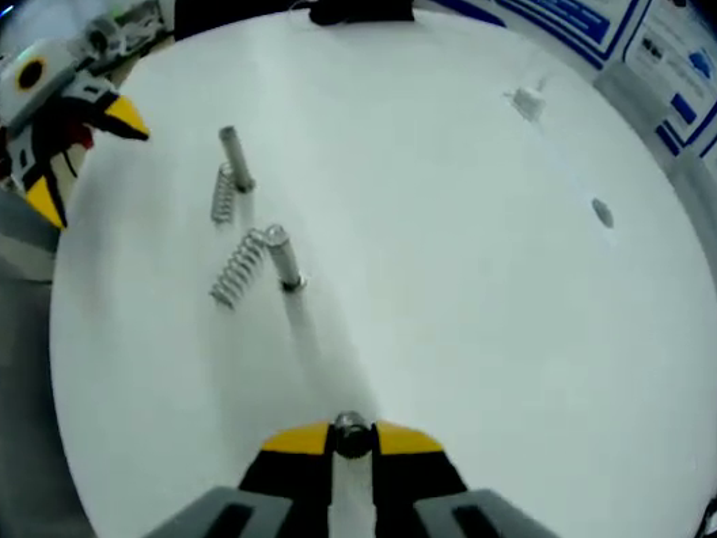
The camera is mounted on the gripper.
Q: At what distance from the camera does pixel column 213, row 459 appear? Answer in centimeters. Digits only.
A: 12.6
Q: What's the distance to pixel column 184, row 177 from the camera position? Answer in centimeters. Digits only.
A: 21.0
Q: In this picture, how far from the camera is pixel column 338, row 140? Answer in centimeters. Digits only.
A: 23.5
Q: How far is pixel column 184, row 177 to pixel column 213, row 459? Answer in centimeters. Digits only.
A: 22.3
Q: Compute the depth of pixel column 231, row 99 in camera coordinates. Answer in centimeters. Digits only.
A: 26.2
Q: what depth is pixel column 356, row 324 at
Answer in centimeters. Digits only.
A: 16.9
